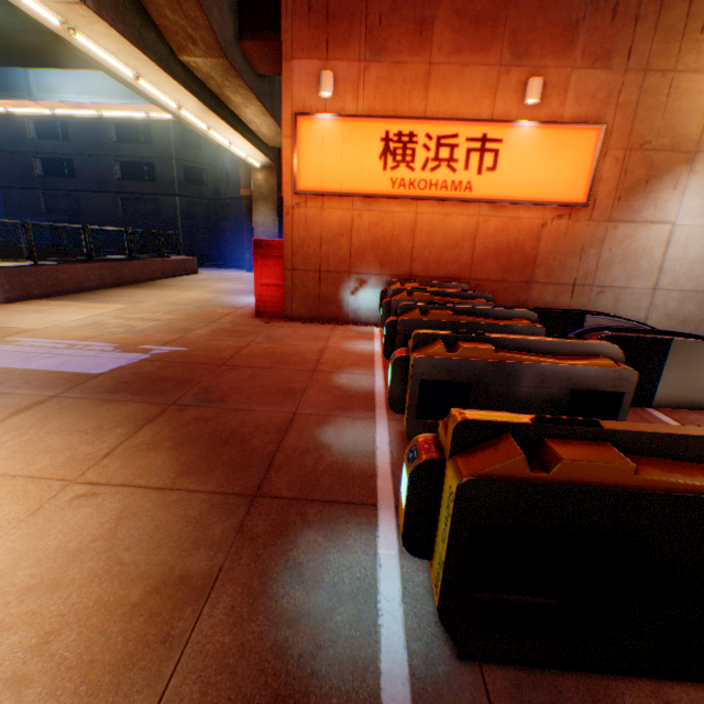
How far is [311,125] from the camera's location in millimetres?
7895

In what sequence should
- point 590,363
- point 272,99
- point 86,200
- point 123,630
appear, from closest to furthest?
point 123,630 → point 590,363 → point 272,99 → point 86,200

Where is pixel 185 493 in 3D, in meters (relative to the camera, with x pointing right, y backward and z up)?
(-1.34, -2.84, -1.14)

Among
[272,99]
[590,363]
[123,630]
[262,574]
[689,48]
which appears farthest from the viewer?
[272,99]

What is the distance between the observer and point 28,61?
40.7 feet

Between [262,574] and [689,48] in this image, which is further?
[689,48]

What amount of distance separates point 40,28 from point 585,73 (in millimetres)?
15481

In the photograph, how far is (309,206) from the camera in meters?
8.55

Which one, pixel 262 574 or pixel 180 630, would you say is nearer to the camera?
pixel 180 630

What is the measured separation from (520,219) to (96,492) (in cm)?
928

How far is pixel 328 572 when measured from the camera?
2.21 meters

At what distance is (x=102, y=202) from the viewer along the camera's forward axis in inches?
1280

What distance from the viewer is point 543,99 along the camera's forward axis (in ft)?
25.2

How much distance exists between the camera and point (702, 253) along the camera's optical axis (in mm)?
8367

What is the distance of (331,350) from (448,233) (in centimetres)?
429

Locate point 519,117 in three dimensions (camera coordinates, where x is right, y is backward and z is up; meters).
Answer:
(3.71, -7.79, 5.20)

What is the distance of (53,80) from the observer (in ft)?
52.5

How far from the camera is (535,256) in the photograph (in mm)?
8602

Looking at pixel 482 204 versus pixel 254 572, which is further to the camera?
pixel 482 204

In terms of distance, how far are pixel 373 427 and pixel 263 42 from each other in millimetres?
12482

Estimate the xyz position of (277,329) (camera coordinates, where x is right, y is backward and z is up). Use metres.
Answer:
(-1.76, -8.32, 0.53)

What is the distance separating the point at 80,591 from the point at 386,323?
4.10 m

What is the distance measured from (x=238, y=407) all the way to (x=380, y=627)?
2994 millimetres
